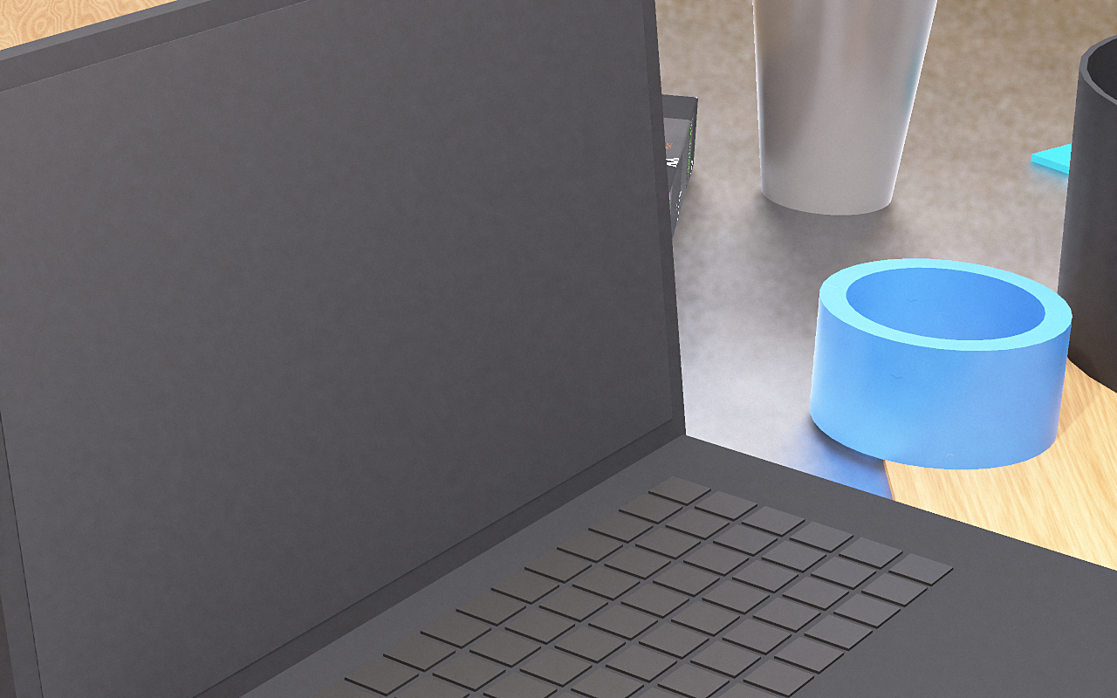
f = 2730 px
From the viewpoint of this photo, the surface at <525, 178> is 90.5 cm away.
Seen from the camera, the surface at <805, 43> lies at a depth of 124.8 cm.
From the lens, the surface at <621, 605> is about 87.7 cm away.
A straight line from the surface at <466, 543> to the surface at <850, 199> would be 43.9 cm long.
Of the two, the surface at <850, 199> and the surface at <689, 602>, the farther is the surface at <850, 199>.
